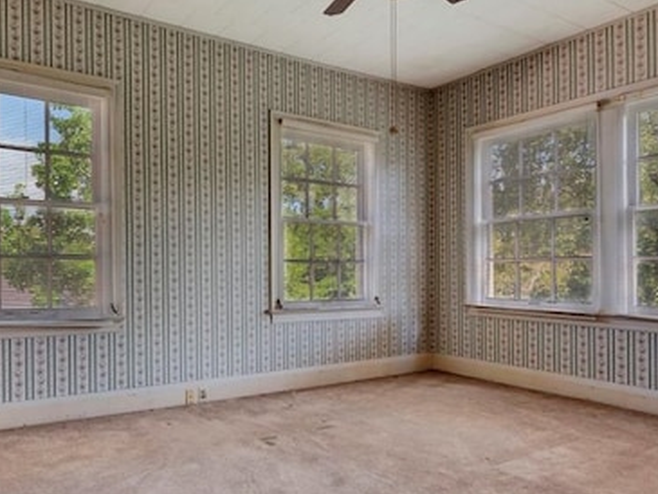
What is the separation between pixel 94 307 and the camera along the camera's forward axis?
3.37m

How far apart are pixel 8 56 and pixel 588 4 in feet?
12.6

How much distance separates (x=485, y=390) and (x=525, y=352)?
49cm

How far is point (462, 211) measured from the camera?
516 cm

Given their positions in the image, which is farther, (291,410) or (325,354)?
(325,354)

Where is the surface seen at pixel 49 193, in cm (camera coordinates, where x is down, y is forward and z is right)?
(-35, 322, -182)

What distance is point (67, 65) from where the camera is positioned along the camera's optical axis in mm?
3306

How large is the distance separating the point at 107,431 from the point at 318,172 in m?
2.70

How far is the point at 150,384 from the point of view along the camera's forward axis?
3595mm

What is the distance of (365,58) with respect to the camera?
455 cm

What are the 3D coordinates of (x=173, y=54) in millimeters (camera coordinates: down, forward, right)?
(-1411, 3783, -1155)

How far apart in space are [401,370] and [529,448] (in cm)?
204

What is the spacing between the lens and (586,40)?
435cm

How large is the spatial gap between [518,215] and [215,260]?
8.62ft

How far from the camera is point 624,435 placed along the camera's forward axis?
3427 millimetres

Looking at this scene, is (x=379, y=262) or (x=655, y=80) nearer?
(x=655, y=80)

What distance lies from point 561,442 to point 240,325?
2238 millimetres

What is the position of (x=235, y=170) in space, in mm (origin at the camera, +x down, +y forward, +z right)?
(-597, 4070, -751)

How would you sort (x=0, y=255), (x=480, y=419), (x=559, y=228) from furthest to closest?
(x=559, y=228) > (x=480, y=419) > (x=0, y=255)

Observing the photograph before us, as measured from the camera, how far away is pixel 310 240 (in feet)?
15.0

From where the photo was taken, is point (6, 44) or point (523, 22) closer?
point (6, 44)

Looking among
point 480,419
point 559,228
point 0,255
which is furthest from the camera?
point 559,228

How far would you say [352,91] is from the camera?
4.88m
